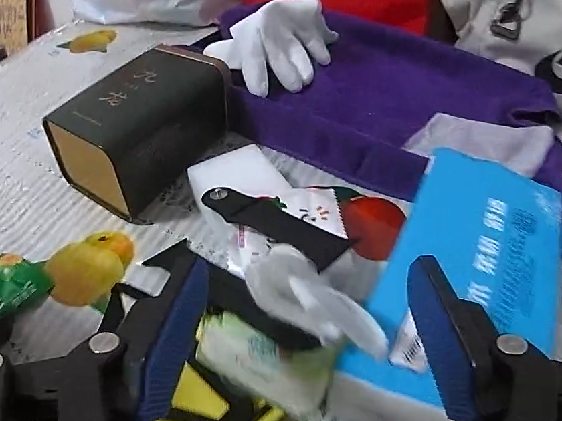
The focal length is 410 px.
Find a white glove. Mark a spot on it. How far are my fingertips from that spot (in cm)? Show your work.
Where the fingertips would meet: pixel (312, 270), depth ≈ 12.9 cm
White glove: pixel (286, 33), depth ≈ 37.6 cm
Ahead = object depth - fingertip depth = 37.6 - 12.9 = 24.7 cm
Right of the fingertips ≈ -2.2 cm
Down from the fingertips ≈ -15.4 cm
Distance = sqrt(ahead^2 + right^2 + down^2) = sqrt(24.7^2 + (-2.2)^2 + (-15.4)^2) = 29.2 cm
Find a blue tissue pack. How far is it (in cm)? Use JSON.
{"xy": [491, 226], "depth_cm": 18.9}
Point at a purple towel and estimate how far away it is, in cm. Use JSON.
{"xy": [383, 84], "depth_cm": 40.1}
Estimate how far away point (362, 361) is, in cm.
13.9
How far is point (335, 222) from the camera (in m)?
0.222
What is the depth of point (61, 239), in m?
0.234
